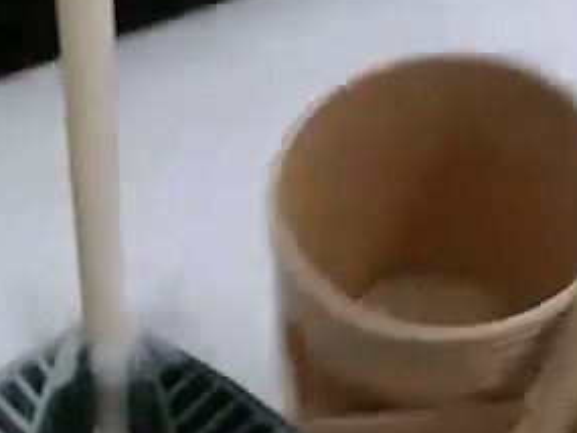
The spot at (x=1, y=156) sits 41.5 centimeters from the camera.
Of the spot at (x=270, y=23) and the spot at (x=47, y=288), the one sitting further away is the spot at (x=270, y=23).
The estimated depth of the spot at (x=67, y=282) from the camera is 38.2 centimeters.
